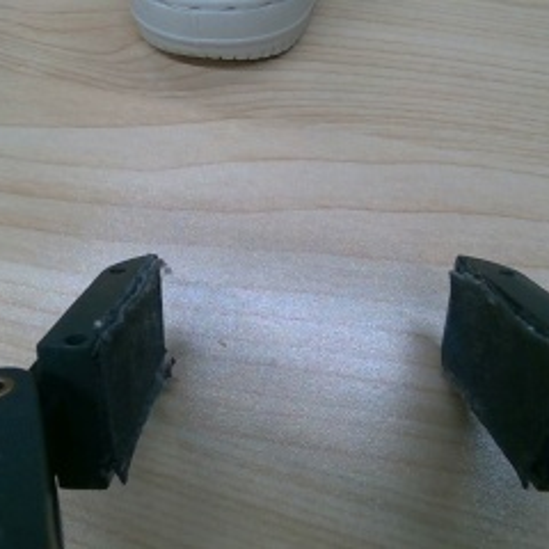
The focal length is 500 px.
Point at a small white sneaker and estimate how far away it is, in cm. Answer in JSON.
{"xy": [216, 28], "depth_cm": 14.0}
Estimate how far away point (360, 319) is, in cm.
11.1
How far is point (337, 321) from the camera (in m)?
0.111
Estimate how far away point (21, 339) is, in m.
0.109
